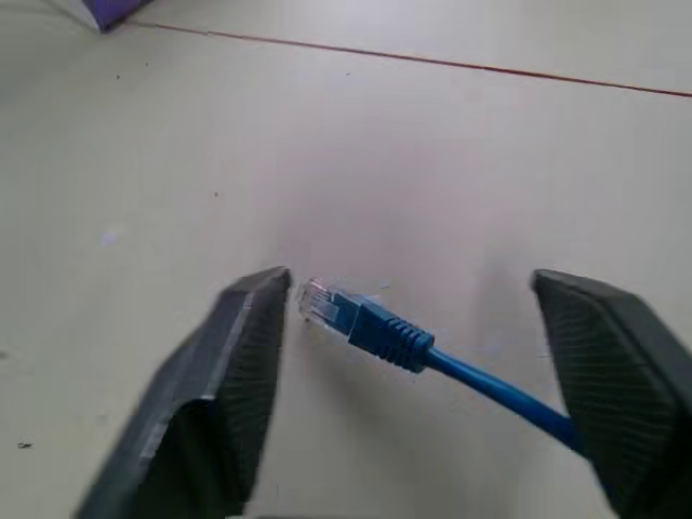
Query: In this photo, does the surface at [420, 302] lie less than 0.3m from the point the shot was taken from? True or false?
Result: True
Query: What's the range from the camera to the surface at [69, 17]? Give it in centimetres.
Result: 21.7
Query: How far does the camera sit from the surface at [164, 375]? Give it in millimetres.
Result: 65
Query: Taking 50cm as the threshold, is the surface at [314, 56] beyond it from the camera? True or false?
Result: False
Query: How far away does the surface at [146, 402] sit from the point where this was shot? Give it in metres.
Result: 0.061
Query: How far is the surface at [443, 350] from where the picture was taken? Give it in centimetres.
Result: 11.1
